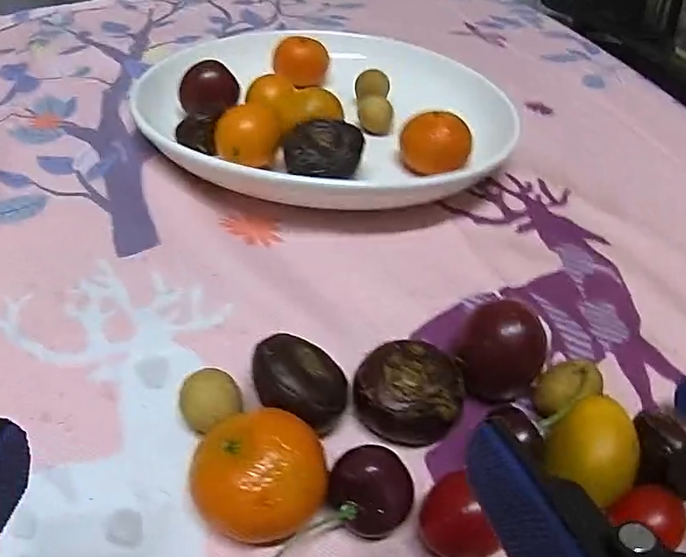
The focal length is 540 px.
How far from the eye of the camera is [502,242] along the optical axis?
28.3 centimetres

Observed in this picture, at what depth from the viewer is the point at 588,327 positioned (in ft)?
0.801

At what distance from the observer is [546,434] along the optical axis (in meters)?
0.177

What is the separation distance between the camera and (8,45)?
0.439m

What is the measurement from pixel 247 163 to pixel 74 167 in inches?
4.47

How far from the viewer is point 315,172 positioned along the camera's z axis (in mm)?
281

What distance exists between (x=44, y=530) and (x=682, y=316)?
31.2 centimetres

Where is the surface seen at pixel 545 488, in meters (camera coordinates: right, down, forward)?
(0.037, 0.037, 0.087)

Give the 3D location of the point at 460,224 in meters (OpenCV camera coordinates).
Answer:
(0.065, -0.029, 0.290)

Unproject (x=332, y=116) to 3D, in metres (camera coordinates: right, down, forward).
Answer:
(-0.004, -0.096, 0.311)

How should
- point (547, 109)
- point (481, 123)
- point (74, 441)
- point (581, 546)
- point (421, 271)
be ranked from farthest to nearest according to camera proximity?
point (547, 109), point (481, 123), point (421, 271), point (74, 441), point (581, 546)

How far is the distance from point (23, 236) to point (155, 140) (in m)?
0.088

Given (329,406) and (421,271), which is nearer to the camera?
(329,406)

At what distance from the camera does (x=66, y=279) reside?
22.8 centimetres

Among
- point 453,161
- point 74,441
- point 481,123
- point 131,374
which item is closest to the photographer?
point 74,441

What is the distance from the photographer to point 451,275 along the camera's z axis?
0.259 metres

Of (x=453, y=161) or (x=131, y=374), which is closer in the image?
(x=131, y=374)

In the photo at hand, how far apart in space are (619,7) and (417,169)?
1.147 meters

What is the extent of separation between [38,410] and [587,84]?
53.0 centimetres

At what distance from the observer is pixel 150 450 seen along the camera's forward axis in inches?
6.82

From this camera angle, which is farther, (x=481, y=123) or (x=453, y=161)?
(x=481, y=123)

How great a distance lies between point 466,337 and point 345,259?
0.079 m

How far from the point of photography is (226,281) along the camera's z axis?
238 mm
